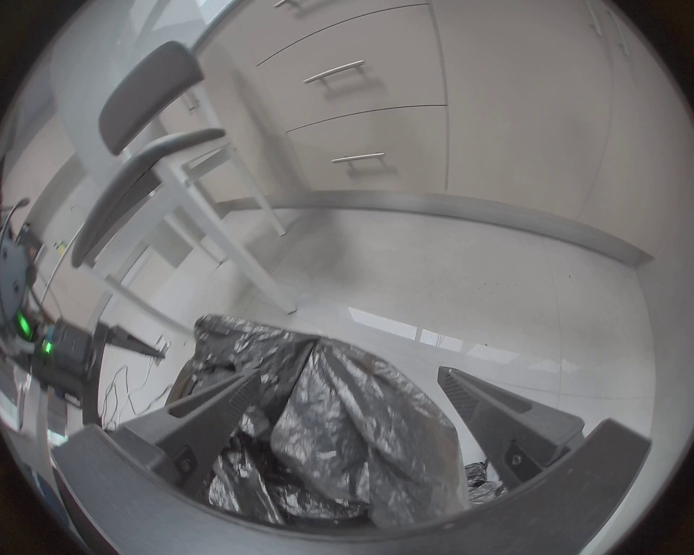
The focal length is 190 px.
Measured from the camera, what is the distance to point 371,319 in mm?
413

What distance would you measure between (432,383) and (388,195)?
1.785 feet

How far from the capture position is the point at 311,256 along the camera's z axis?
0.59m

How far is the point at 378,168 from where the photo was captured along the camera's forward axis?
45.6 cm

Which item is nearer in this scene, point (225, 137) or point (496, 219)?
point (225, 137)

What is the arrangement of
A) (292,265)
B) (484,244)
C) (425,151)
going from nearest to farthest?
(425,151) → (484,244) → (292,265)

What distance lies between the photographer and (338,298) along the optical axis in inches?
18.45

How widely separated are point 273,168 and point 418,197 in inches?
20.67

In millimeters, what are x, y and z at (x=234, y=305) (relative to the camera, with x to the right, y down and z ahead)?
(-363, 90, 552)

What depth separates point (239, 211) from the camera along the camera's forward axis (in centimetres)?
102.3

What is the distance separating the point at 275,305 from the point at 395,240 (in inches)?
15.62

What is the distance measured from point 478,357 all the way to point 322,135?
645 mm

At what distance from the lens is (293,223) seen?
74.0cm

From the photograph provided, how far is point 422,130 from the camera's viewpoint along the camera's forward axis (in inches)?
12.84

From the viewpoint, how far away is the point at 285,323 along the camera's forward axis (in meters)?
0.46

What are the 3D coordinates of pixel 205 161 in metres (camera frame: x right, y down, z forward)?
(-0.418, -0.346, 0.422)

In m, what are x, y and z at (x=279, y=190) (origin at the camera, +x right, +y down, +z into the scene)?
(-0.269, -0.353, 0.699)

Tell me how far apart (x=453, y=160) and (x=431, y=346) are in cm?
40.8

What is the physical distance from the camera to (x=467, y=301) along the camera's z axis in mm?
372

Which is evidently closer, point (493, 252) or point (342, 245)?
point (493, 252)

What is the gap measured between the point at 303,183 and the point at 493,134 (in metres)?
0.58

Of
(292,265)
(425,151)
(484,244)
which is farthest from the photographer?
(292,265)

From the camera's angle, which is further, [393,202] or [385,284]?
[393,202]
